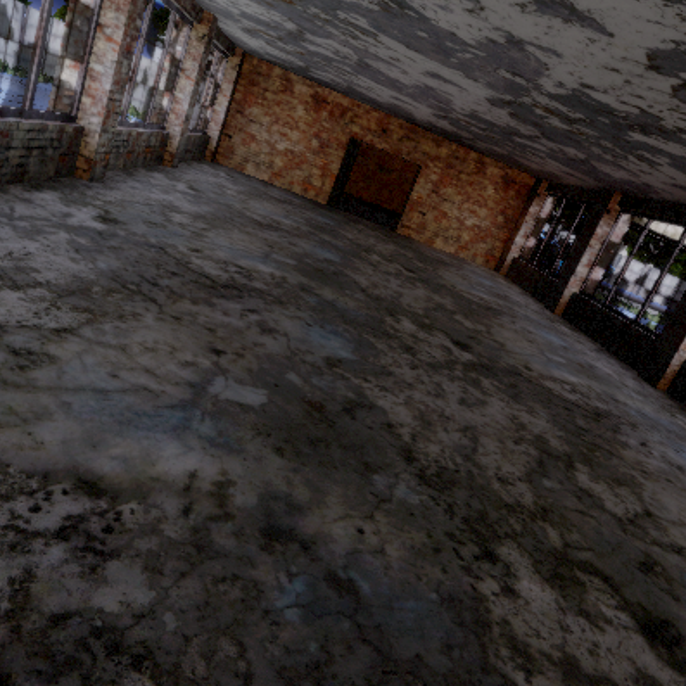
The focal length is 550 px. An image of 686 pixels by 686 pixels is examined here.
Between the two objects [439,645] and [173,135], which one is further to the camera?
[173,135]

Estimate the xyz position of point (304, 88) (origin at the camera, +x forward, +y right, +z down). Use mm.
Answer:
(16315, -1090, -7542)

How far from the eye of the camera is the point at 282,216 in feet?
38.3

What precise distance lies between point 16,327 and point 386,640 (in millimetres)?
2797

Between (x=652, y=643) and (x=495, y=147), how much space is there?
43.2 feet

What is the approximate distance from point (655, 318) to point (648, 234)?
22.3 meters

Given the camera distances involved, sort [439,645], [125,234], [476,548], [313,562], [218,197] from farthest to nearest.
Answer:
[218,197] > [125,234] > [476,548] > [313,562] > [439,645]

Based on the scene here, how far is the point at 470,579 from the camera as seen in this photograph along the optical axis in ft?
9.06

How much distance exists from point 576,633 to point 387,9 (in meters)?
5.93

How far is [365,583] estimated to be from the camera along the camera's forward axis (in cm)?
248

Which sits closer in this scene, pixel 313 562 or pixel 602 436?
pixel 313 562

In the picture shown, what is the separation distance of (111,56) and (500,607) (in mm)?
7919

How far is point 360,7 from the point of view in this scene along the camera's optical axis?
6.21 m

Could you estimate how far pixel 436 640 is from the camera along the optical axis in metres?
2.31

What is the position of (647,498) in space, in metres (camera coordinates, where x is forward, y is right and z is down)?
(4.59, 2.59, 1.31)

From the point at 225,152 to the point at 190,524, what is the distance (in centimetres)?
1612

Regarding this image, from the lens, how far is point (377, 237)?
14.5 meters

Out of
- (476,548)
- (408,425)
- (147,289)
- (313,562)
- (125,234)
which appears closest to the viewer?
(313,562)

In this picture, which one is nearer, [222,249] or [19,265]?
[19,265]

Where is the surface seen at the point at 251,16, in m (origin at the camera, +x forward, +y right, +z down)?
(9.66, -1.58, -5.72)

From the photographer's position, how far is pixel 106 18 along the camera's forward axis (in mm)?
7248

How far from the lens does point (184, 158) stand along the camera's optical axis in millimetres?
13900

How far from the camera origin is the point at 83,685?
66.3 inches
